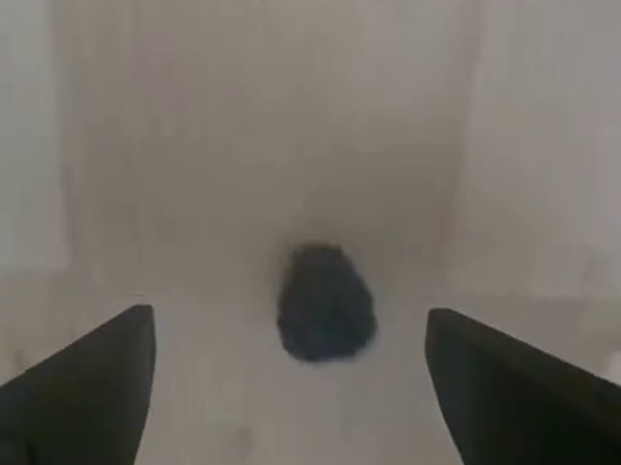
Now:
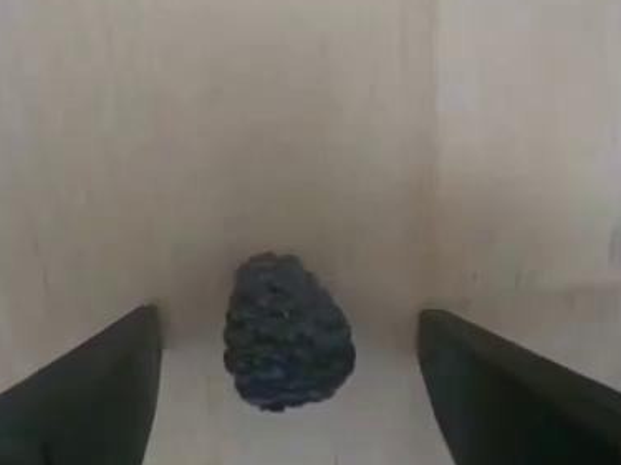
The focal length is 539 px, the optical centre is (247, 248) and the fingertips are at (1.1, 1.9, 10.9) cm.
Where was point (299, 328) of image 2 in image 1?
[338, 306]
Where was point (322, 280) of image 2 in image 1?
[358, 268]
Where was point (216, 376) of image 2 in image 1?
[264, 329]
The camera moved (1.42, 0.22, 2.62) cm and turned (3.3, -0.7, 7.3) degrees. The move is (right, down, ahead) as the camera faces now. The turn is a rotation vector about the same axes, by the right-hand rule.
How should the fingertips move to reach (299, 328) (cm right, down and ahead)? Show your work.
Match in image 1: (338, 306)
Lens distortion: small
With the camera's turn undone = (338, 306) rotated by (-3.3, 0.7, -7.3) degrees = (354, 325)
Shift in x = 354 - 299 = 55 px
Pixels from centre = 354 - 247 = 107 px
Depth = (focal length * move right - pixels from centre * move ahead) / shift = (539 * 1.42 - 107 * 2.62) / 55 = (765.38 - 280.34) / 55 = 485.04 / 55 = 8.8 cm
Right of the camera = (x - centre x) * depth / focal length = (299 - 247) * 8.8 / 539 = 0.8 cm
Down from the camera = (y - centre y) * depth / focal length = (328 - 248) * 8.8 / 539 = 1.3 cm
From the fingertips = (right, down, depth) - fingertips = (0.8, 1.3, 8.8) - (1.1, 1.9, 10.9) = (-0.3, -0.6, -2.1) cm
Would closing now pinch that exact spot? maybe
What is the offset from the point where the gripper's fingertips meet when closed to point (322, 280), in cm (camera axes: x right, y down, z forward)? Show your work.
Match in image 1: (358, 268)
Lens distortion: small
With the camera's turn undone = (358, 268) rotated by (-3.3, 0.7, -7.3) degrees = (369, 284)
Shift in x = 369 - 322 = 47 px
Pixels from centre = 369 - 247 = 122 px
Depth = (focal length * move right - pixels from centre * move ahead) / shift = (539 * 1.42 - 122 * 2.62) / 47 = (765.38 - 319.64) / 47 = 445.74 / 47 = 9.5 cm
Right of the camera = (x - centre x) * depth / focal length = (322 - 247) * 9.5 / 539 = 1.3 cm
Down from the camera = (y - centre y) * depth / focal length = (280 - 248) * 9.5 / 539 = 0.6 cm
From the fingertips = (right, down, depth) - fingertips = (1.3, 0.6, 9.5) - (1.1, 1.9, 10.9) = (0.2, -1.3, -1.4) cm
Would closing now pinch that exact spot? maybe
